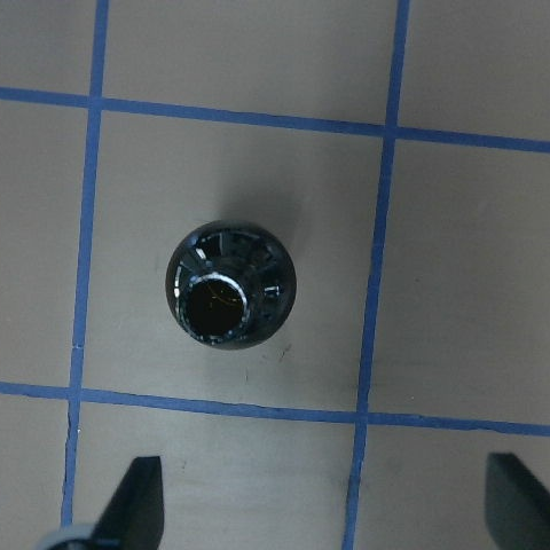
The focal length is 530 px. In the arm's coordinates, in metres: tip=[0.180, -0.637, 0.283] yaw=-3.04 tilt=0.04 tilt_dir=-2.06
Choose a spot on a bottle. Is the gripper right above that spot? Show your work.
Bottle: at (232, 277)
Where the gripper would land: (285, 322)
Error right in the picture ≈ -0.030 m
Error up in the picture ≈ 0.054 m
Picture right, in the arm's axes = (cos(yaw), sin(yaw)) = (cos(-3.04), sin(-3.04)) = (-0.995, -0.101)
Picture up, in the arm's axes = (-sin(yaw), cos(yaw)) = (0.101, -0.995)
Move = error right × picture right + error up × picture up = -0.030 × (-0.995, -0.101) + 0.054 × (0.101, -0.995) = (0.035, -0.051) m
Target = tip + move = (0.180, -0.637) + (0.035, -0.051) = (0.215, -0.688) m
Length of the move = √(0.035² + (-0.051)²) = 0.062 m
Lined up (within 0.02 m)? 0.062 ≥ 0.02, so no
